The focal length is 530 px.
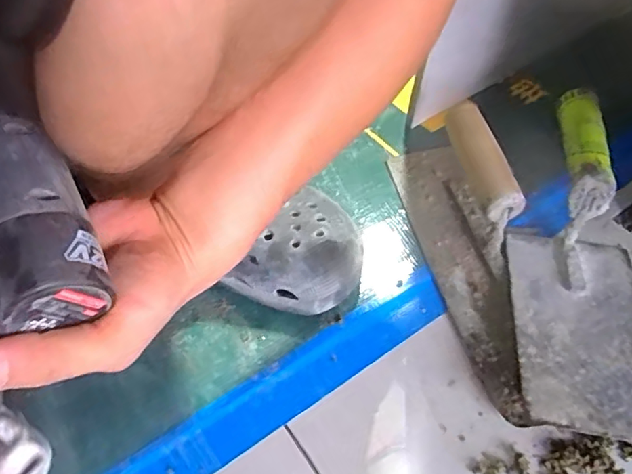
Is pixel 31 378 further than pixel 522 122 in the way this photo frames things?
No

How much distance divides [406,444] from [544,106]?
1.273 feet

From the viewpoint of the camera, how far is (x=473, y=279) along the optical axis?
0.430 metres

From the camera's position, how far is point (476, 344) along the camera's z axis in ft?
1.294

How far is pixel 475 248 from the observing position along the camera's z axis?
44.6cm

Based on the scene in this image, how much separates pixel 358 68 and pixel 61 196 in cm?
15.5

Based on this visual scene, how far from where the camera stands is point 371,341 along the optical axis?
1.336 feet

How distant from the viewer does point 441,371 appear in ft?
1.272

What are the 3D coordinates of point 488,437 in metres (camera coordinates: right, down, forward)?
(0.115, 0.134, 0.354)

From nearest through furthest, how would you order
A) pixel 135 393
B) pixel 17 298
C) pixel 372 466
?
pixel 17 298 → pixel 372 466 → pixel 135 393

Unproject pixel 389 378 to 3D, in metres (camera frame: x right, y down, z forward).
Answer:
(0.054, 0.104, 0.387)

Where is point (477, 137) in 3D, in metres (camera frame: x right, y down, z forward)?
(0.128, -0.079, 0.428)

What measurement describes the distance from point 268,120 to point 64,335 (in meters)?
0.141

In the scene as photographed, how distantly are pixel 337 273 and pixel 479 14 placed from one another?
0.283 meters

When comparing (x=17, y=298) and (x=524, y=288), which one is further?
(x=524, y=288)

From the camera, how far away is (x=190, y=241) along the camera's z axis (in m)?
0.275

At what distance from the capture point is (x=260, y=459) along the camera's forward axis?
354 millimetres

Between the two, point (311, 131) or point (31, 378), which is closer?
point (31, 378)

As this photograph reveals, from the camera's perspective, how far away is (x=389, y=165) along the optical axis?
1.714 ft

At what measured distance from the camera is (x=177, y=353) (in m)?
0.407

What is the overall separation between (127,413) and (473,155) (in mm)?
324

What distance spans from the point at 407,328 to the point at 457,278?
6.1 centimetres

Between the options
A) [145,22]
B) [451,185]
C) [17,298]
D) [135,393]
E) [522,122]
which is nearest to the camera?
[145,22]
